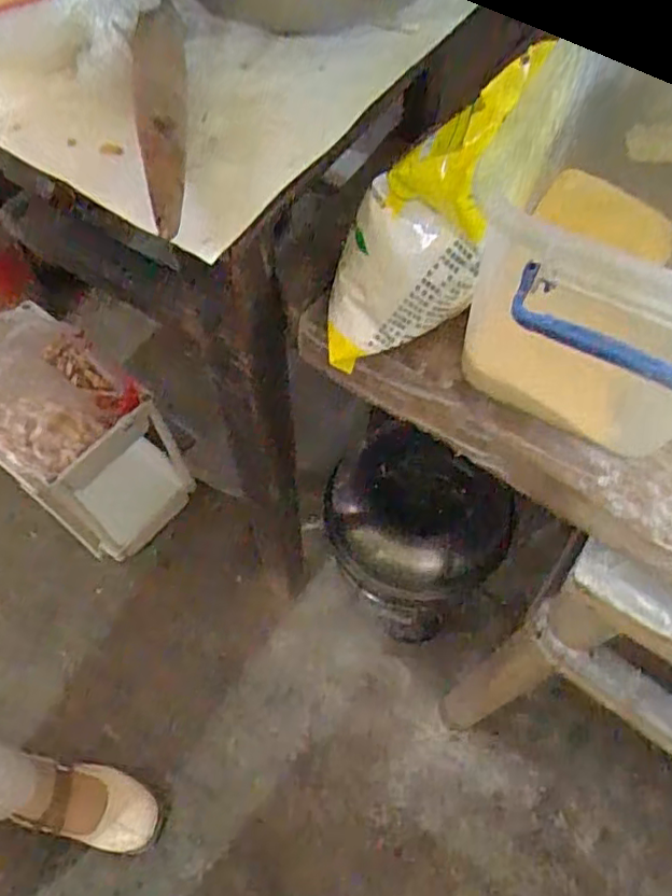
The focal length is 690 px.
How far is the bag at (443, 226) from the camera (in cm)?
42.6
